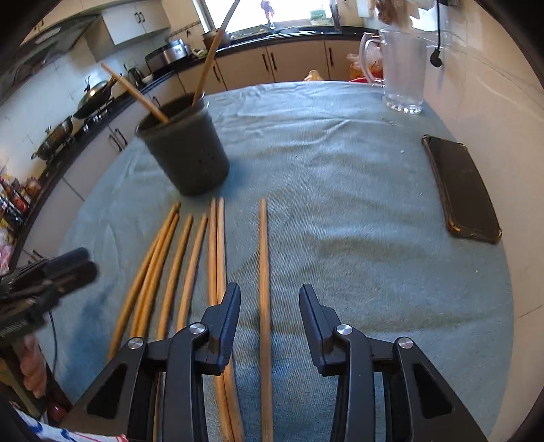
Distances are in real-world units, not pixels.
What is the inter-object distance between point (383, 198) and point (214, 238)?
164mm

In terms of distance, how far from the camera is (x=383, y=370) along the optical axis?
6.2 centimetres

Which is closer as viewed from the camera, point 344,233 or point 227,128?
point 344,233

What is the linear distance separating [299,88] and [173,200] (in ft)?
1.133

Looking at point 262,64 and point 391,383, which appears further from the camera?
point 262,64

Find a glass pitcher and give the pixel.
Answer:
[403,75]

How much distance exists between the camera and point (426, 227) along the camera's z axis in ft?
0.491

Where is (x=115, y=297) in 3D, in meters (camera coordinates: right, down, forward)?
(-0.171, 0.070, 0.180)

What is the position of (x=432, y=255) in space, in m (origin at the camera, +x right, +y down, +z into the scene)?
(0.139, 0.017, 0.135)

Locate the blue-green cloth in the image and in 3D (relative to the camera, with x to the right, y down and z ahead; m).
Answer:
[340,190], at (0.070, -0.043, 0.191)

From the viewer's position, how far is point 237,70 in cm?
109.2

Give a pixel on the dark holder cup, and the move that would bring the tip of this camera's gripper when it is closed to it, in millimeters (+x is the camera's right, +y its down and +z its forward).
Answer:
[185, 150], offset (-81, -119, 51)

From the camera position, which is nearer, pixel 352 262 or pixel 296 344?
pixel 296 344

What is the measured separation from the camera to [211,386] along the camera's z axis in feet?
0.393

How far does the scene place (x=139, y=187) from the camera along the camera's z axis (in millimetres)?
281

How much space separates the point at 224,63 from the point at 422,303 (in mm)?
1591

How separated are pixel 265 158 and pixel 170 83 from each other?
1517mm

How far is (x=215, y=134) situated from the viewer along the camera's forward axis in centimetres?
20.4

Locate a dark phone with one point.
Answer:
[459, 190]

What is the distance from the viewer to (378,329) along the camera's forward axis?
12.0 cm

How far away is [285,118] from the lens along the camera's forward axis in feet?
0.948
